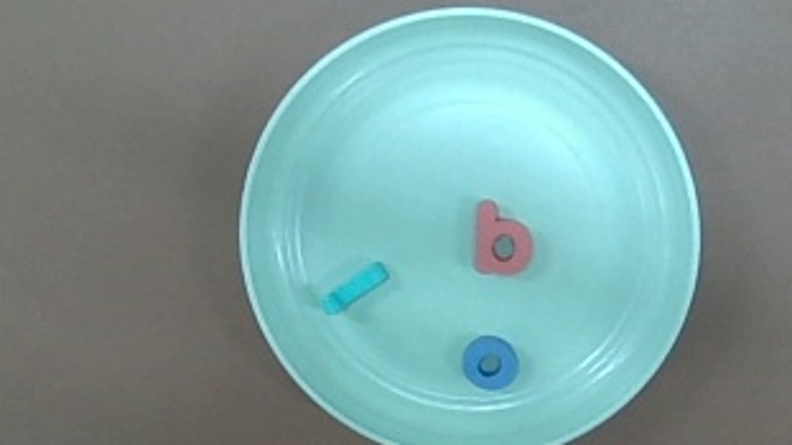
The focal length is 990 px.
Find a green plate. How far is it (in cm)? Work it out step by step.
Position in the image: (452, 113)
Opposite edges: (367, 31), (571, 438)
Apparent size = √((571 − 367)² + (438 − 31)²) = 455 px
Physical size ≈ 19.7 cm
Distance from the camera = focal length × physical size ÷ apparent size = 990 × 19.7 ÷ 455 = 42.9 cm
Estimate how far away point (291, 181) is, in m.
0.434
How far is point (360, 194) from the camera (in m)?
0.443
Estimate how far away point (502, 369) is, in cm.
45.5
